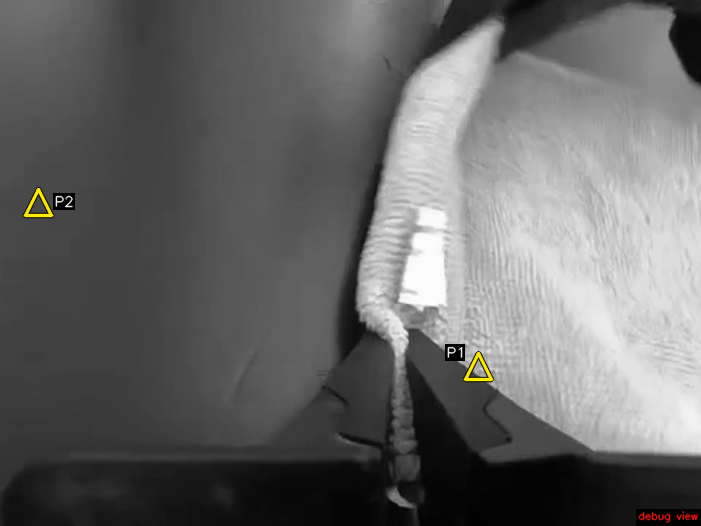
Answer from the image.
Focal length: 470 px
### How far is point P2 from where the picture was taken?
approximately 9 cm

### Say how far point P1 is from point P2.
approximately 10 cm

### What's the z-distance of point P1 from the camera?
approximately 11 cm

